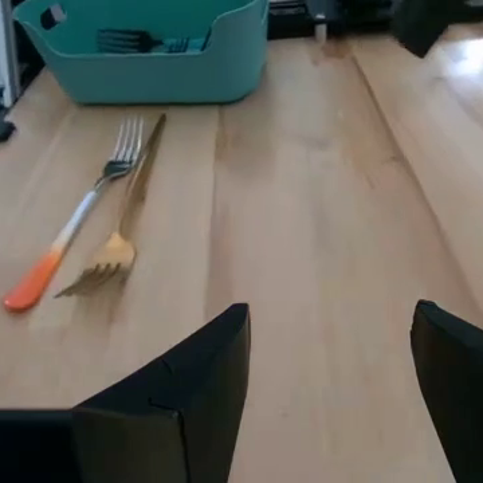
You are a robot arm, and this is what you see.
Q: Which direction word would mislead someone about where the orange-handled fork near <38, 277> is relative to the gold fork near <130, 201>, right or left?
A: right
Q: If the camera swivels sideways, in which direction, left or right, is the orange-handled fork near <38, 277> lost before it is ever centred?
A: right
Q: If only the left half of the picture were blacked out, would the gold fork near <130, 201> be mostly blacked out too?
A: yes
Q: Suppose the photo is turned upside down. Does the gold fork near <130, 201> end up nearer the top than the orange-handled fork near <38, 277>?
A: no
